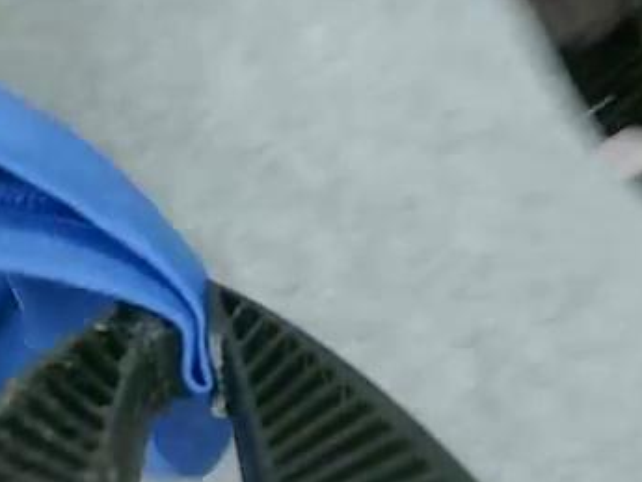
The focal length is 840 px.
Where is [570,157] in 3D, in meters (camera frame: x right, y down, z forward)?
(0.138, -0.047, 0.481)

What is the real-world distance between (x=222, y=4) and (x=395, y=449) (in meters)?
0.327

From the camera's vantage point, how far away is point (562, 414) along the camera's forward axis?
1.499 feet

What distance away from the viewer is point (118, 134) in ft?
1.192

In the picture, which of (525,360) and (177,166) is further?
(525,360)

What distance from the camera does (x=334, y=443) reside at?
100mm

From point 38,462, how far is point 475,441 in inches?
14.09

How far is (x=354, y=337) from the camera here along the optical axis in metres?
0.402

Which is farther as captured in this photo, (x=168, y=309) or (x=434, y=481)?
(x=168, y=309)

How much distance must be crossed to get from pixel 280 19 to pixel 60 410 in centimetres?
33.0

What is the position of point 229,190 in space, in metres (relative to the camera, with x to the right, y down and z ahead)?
(-0.041, -0.023, 0.382)

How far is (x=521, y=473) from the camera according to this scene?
0.440 metres

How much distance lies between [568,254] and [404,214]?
0.105 meters

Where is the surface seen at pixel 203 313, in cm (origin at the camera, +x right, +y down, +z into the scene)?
(-1.8, 1.1, 13.0)

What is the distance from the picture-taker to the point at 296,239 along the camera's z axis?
39.4cm

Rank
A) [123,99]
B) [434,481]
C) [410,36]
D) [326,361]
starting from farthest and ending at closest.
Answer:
[410,36]
[123,99]
[326,361]
[434,481]

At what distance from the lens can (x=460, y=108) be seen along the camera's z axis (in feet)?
1.468

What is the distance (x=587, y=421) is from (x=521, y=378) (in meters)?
0.047

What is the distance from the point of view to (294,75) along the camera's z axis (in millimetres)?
405

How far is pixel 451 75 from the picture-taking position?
448mm

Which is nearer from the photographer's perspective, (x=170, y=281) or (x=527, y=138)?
(x=170, y=281)

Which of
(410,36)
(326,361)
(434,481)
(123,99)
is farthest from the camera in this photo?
(410,36)

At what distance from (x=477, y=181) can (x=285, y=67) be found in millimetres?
120
